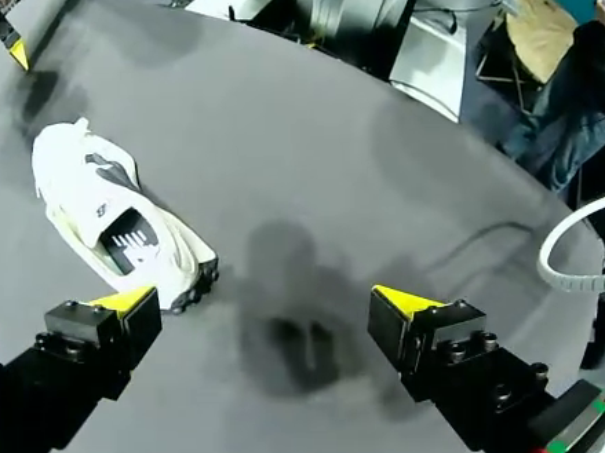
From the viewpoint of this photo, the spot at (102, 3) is 0.355 m away.
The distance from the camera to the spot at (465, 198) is 0.347 m.
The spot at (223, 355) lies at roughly 0.279 m from the camera.
